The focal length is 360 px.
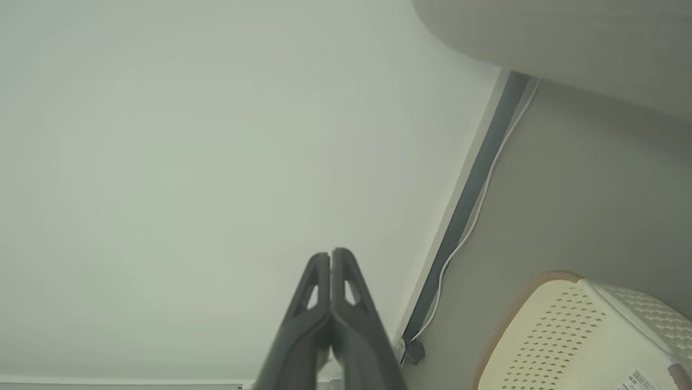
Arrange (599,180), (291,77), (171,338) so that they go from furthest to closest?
(171,338) > (291,77) > (599,180)

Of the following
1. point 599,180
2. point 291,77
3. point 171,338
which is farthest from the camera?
point 171,338

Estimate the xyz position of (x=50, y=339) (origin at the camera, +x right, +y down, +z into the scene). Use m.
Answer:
(-0.723, 0.351, 0.783)

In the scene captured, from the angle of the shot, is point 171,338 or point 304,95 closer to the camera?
point 304,95

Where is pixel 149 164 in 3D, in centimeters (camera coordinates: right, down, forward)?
(-38.8, -6.1, 68.1)

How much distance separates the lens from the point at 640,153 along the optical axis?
519mm

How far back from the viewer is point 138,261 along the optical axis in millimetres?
755

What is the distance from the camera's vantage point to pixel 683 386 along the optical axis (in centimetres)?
29.1

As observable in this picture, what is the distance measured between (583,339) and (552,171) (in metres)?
0.301

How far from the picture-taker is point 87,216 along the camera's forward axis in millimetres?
691

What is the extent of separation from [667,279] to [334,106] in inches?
23.11

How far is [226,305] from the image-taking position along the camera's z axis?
0.856 m

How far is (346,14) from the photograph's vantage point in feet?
2.182

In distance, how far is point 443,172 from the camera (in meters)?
0.844

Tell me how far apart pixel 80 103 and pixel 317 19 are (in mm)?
446

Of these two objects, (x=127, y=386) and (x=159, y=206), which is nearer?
(x=159, y=206)

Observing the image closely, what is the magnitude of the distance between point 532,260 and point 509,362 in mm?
229

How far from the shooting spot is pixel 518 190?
74.7 centimetres

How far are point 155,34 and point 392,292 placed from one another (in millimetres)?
786

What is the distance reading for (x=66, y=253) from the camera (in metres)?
0.712

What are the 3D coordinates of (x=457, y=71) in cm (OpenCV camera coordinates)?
(22.3, -25.0, 76.0)

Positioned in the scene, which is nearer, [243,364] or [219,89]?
[219,89]

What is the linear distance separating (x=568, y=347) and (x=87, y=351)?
1043 mm
